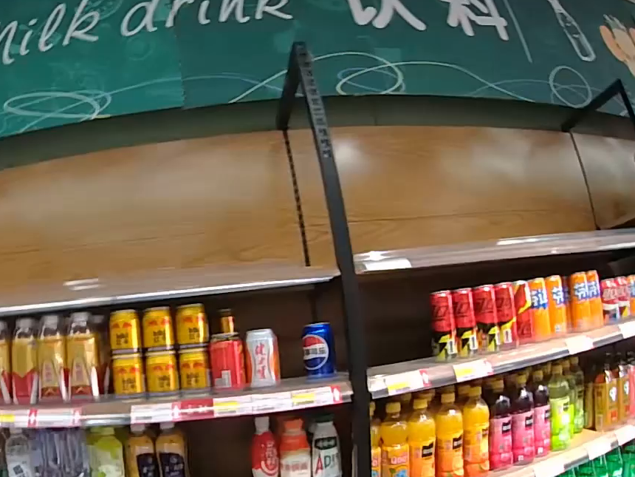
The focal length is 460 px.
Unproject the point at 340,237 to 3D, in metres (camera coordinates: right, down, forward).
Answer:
(0.045, -0.002, 0.882)

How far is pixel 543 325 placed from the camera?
0.973m

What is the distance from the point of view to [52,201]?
3.844 feet

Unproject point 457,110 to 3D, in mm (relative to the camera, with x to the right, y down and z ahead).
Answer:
(537, -461, 1572)

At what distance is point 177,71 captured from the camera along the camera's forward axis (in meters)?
1.184

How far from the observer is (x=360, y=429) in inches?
32.16

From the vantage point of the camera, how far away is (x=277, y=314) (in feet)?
3.500

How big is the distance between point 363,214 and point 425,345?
0.524m

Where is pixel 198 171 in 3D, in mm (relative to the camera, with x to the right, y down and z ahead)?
(-346, -202, 1318)

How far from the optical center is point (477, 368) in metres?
0.893

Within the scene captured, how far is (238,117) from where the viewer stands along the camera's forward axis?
1.328 meters

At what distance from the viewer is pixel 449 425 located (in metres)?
0.894

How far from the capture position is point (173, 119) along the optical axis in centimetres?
126.5
